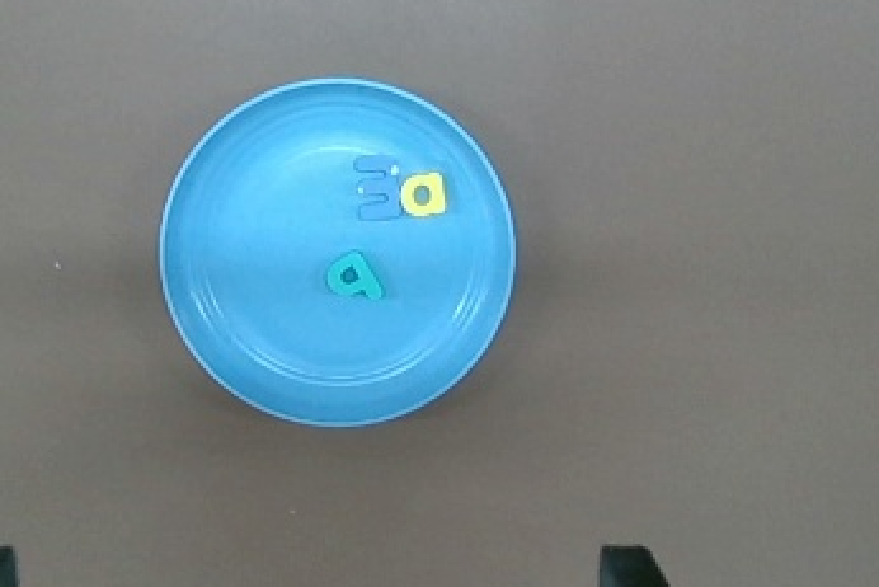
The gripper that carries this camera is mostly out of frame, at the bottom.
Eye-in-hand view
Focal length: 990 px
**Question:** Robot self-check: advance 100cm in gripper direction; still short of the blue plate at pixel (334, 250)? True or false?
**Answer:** False

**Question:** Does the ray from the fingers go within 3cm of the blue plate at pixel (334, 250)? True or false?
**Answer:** True

